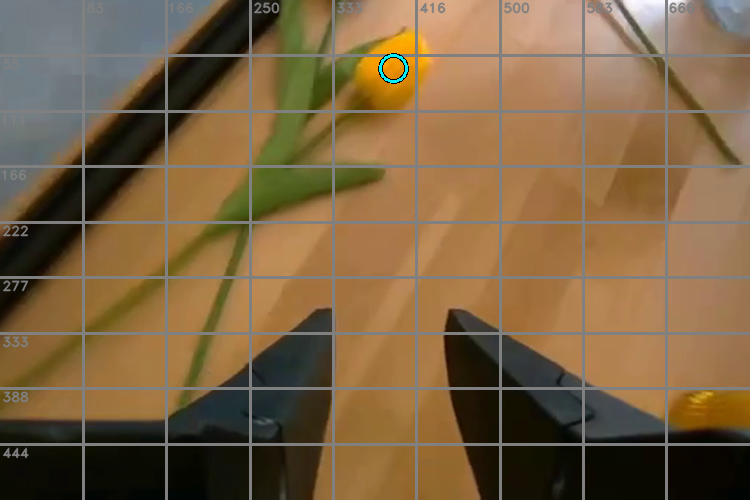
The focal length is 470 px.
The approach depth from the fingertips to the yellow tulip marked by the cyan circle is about 18.1cm.
